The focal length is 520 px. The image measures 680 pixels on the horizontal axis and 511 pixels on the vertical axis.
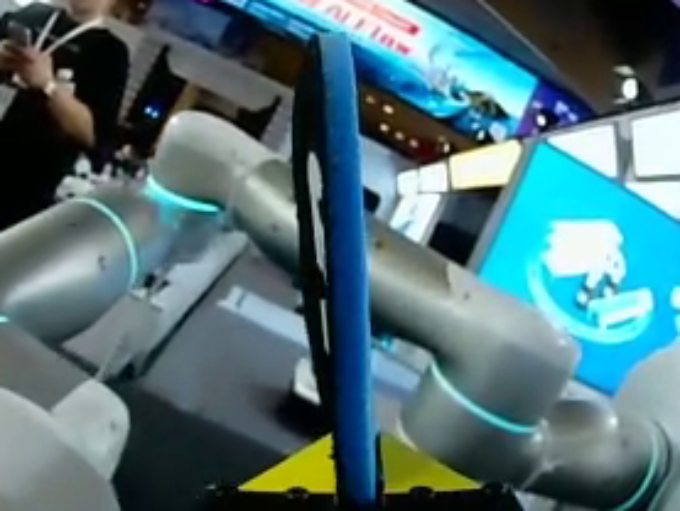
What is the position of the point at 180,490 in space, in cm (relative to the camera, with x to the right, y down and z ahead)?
(-29.0, 42.2, 84.0)

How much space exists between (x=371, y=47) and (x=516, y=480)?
6801 mm

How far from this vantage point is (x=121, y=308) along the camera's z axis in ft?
8.49

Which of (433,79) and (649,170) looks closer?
(649,170)

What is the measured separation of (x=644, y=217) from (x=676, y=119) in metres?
2.06

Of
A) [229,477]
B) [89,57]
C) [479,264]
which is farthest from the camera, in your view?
[479,264]

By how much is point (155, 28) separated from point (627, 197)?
7061 millimetres

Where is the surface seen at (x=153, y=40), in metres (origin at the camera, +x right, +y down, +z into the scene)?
(-2.739, -3.075, 6.740)

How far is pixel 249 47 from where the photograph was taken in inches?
269.31

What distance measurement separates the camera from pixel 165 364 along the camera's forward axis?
126.08 inches

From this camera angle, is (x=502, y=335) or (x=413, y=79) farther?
(x=413, y=79)

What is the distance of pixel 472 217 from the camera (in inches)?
248.18

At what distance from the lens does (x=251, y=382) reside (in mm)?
3556

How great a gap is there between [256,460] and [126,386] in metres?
0.34

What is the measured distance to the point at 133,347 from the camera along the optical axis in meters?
2.66

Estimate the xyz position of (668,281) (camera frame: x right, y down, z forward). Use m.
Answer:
(1.134, 0.100, 1.541)

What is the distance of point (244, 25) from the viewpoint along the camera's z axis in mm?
6762

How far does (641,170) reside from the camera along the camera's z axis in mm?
3463

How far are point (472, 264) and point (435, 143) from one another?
17.896 ft

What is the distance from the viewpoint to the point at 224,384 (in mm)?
3346

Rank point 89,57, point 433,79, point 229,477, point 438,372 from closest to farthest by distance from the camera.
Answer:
point 438,372 < point 229,477 < point 89,57 < point 433,79

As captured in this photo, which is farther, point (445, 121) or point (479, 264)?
point (445, 121)

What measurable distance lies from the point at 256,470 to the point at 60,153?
101.3cm
